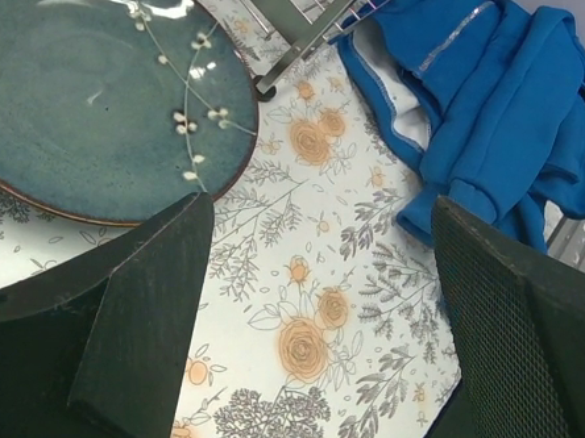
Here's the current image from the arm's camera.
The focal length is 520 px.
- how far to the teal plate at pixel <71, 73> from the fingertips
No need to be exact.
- 25 centimetres
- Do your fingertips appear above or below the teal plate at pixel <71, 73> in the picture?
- Below
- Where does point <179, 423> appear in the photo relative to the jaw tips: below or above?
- Below
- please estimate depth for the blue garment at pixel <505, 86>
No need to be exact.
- 54 centimetres
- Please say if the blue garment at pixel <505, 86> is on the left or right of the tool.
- Right
